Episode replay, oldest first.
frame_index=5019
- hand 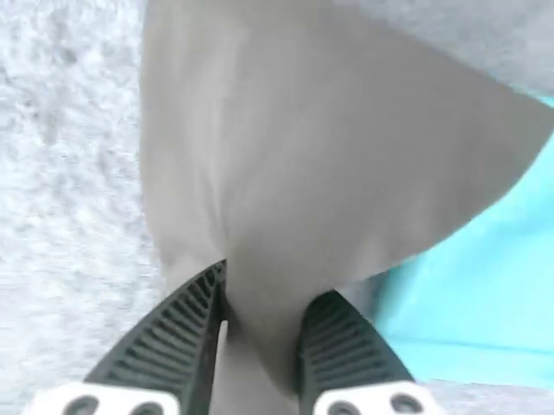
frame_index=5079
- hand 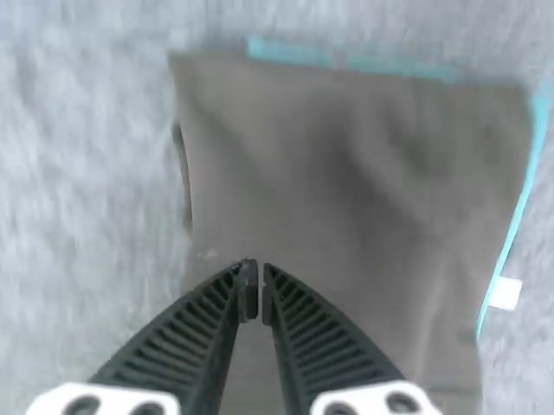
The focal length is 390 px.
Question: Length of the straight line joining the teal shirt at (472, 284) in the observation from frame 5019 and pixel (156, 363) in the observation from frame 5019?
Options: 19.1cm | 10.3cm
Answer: 19.1cm

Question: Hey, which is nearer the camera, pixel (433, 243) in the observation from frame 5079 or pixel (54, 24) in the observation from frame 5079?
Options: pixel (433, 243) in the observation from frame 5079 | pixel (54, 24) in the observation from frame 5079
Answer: pixel (54, 24) in the observation from frame 5079

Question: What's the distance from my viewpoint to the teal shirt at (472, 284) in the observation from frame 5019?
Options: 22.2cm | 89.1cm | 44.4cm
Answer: 22.2cm

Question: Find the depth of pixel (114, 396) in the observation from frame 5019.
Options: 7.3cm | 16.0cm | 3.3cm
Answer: 7.3cm

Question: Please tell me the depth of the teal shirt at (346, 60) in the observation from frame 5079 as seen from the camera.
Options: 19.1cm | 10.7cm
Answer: 19.1cm

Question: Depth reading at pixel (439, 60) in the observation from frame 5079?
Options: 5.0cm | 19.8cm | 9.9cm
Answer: 19.8cm

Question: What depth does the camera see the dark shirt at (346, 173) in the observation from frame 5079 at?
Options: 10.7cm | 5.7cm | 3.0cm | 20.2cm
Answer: 20.2cm

